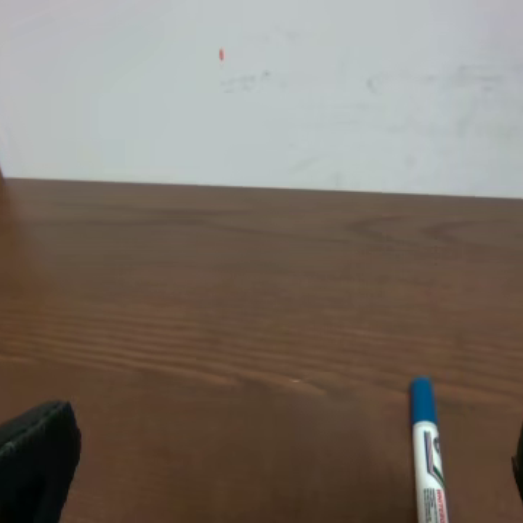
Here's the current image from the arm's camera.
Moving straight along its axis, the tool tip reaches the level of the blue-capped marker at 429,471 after 105 mm.
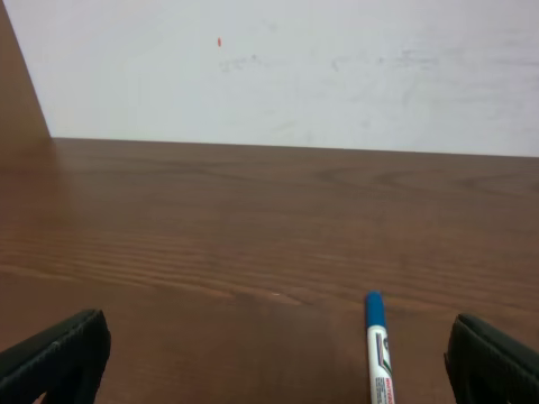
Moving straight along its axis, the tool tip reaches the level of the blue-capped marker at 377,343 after 122 mm.
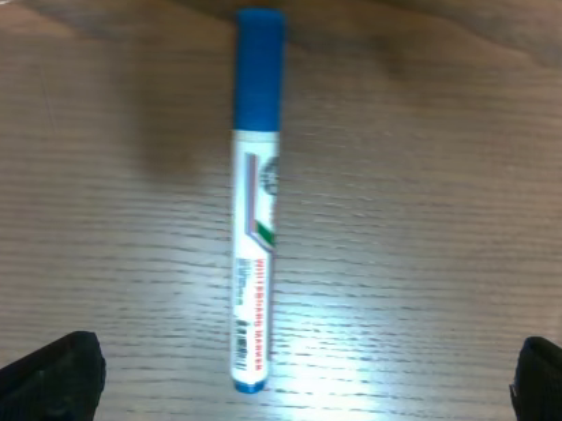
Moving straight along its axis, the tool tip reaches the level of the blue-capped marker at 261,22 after 80 mm.
